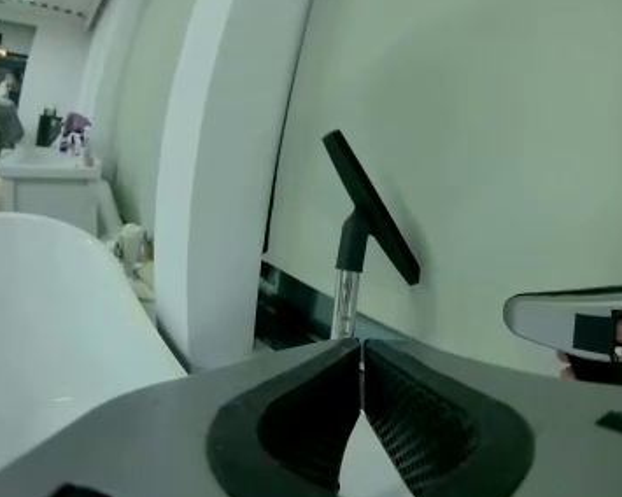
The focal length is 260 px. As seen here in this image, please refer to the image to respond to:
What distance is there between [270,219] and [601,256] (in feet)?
2.11

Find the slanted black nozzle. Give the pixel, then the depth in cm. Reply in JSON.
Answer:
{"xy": [372, 207], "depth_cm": 35.5}

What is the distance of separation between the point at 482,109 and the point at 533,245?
0.22m

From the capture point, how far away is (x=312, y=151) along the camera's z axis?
1.736ft

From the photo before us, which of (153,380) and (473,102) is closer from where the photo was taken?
(473,102)

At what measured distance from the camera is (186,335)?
1.953 ft

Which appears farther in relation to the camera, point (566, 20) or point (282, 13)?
point (282, 13)

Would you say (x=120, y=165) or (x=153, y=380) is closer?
(x=153, y=380)

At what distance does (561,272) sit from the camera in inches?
11.00

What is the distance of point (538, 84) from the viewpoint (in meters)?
0.25

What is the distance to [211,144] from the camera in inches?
19.03

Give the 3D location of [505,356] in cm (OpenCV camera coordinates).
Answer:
(30.0, 18.4, 34.5)

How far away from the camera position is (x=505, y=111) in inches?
11.50

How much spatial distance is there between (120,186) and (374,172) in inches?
66.17

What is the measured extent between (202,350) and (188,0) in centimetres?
143.6

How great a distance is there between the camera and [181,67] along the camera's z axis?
50.3 centimetres

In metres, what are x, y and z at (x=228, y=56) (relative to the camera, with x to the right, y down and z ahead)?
(-0.173, -0.361, 0.430)

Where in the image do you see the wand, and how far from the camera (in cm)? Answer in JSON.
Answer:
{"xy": [346, 289], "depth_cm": 34.8}

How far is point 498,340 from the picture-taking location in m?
0.35
